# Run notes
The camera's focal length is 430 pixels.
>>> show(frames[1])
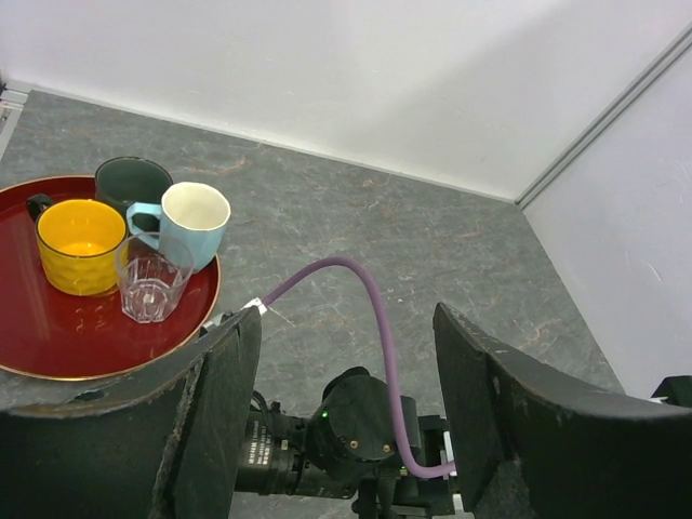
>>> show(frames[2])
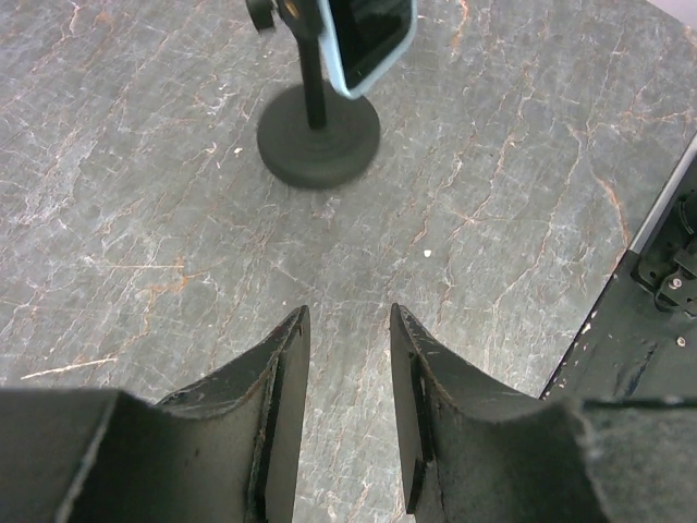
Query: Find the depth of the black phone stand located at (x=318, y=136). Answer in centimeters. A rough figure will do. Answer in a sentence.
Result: It's 38 cm away.
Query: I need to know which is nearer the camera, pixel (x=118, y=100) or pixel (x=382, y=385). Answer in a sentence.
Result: Pixel (x=382, y=385) sits closer.
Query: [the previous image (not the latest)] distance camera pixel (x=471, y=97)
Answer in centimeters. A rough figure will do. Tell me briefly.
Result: 90 cm or so.
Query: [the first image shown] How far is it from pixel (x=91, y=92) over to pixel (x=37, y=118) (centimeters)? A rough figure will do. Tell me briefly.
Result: Estimated: 12 cm.
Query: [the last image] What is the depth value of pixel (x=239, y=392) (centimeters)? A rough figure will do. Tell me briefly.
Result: Looks like 8 cm.
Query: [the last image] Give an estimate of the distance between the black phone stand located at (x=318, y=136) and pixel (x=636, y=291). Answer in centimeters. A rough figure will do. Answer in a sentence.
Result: They're about 33 cm apart.
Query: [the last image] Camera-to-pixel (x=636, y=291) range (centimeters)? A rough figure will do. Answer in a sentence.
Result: I'd say 40 cm.
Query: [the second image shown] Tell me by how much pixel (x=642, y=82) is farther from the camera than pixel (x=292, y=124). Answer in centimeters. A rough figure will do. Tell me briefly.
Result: Looks like 11 cm.
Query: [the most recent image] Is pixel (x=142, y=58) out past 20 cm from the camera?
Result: yes
